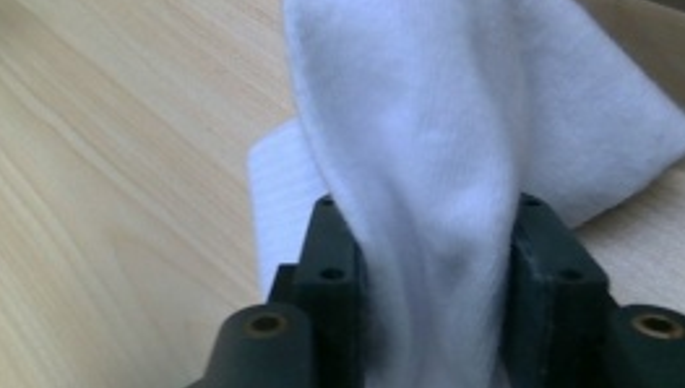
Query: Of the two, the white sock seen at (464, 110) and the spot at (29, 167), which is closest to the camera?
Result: The white sock seen at (464, 110) is closer.
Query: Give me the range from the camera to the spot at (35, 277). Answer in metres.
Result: That's 0.18 m.
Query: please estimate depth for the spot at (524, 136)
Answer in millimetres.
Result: It's about 94 mm away.
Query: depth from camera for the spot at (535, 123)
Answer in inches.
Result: Looks like 4 in.
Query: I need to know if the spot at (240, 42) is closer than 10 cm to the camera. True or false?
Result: false
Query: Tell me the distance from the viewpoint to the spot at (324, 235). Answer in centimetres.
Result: Approximately 9 cm.
